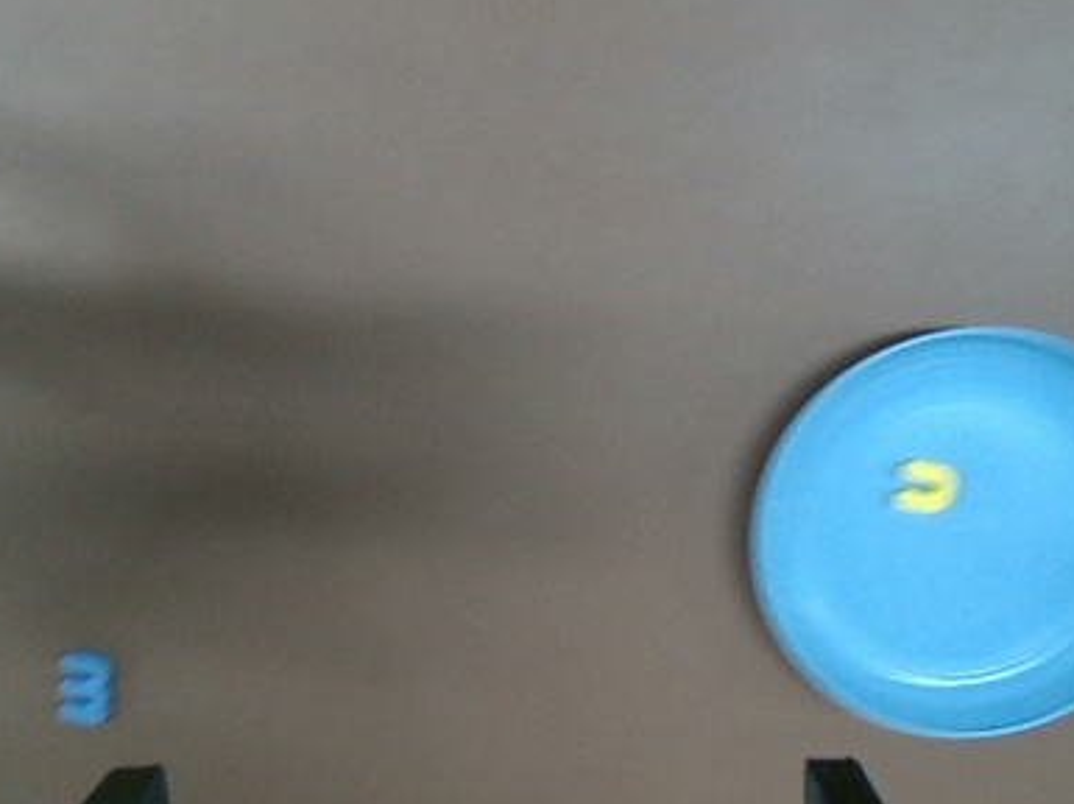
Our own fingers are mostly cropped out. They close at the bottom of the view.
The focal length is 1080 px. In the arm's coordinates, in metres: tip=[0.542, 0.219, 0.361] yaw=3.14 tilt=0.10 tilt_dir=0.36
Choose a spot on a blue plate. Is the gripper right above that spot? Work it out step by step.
Blue plate: at (980, 520)
Going straight down, the gripper lands at: (601, 393)
Offset right in the picture: about 0.182 m
Offset up in the picture: about -0.061 m
Picture right, in the arm's axes = (cos(yaw), sin(yaw)) = (cos(3.14), sin(3.14)) = (-1.000, 0.002)
Picture up, in the arm's axes = (-sin(yaw), cos(yaw)) = (-0.002, -1.000)
Move = offset right * picture right + offset up * picture up = 0.182 * (-1.000, 0.002) + (-0.061) * (-0.002, -1.000) = (-0.182, 0.061) m
Target = tip + move = (0.542, 0.219) + (-0.182, 0.061) = (0.360, 0.280) m
Length of the move = sqrt((-0.182)^2 + 0.061^2) = 0.192 m
Lined up (within 0.02 m)? 0.192 >= 0.02, so no
